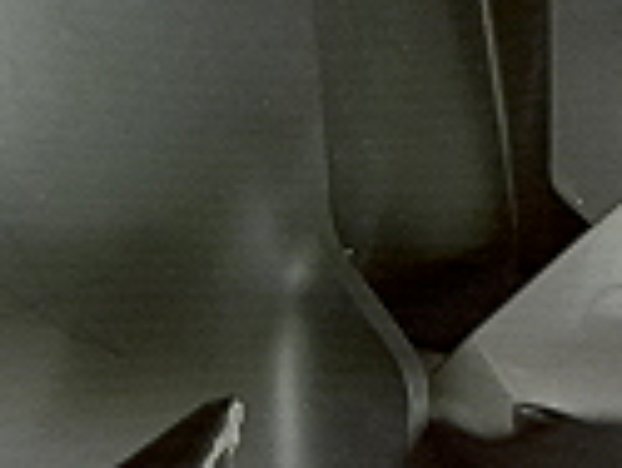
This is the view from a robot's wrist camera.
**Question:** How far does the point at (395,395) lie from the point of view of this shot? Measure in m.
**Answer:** 0.170 m

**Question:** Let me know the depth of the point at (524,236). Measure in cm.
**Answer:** 32.7 cm

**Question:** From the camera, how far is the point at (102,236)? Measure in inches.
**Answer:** 5.5 in

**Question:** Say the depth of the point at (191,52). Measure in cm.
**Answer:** 15.3 cm

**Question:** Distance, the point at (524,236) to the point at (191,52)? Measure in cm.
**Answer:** 26.8 cm

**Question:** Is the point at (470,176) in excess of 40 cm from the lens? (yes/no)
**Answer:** No

